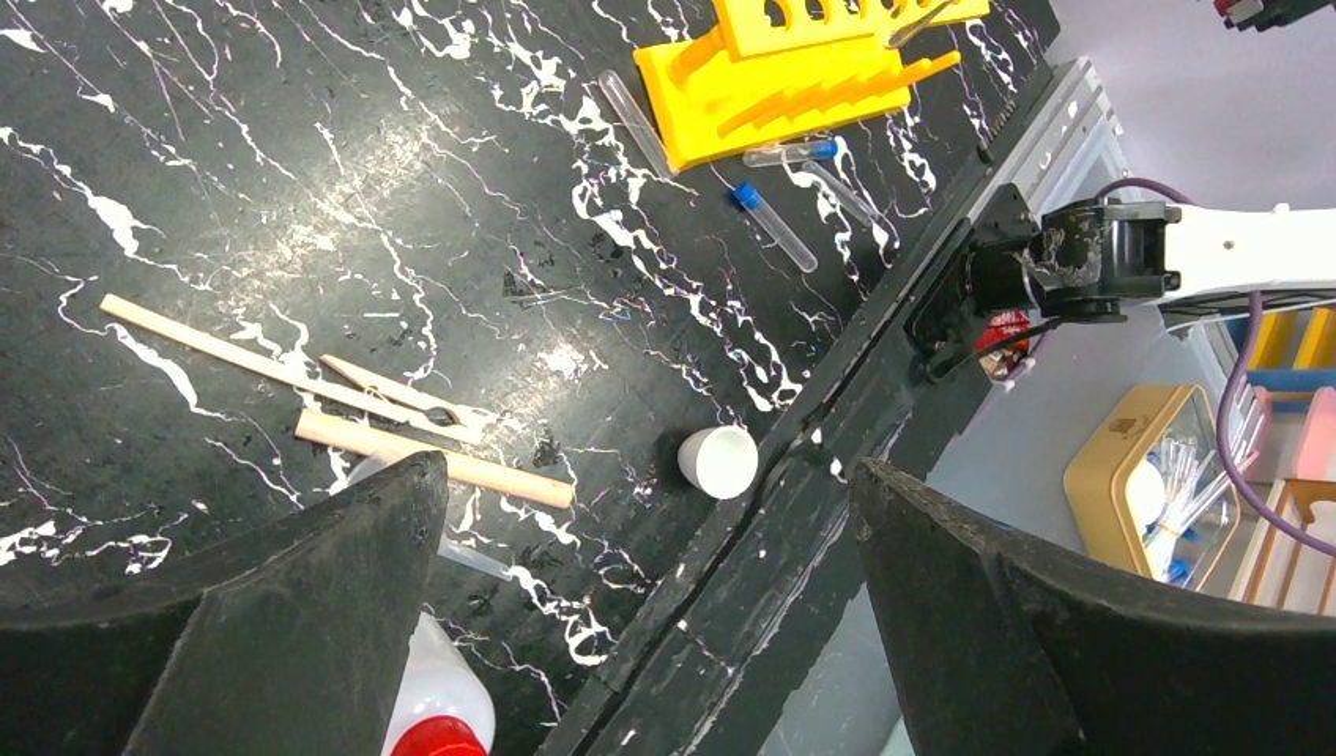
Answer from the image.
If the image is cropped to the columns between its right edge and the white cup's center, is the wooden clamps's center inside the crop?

no

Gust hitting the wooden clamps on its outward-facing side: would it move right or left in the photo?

right

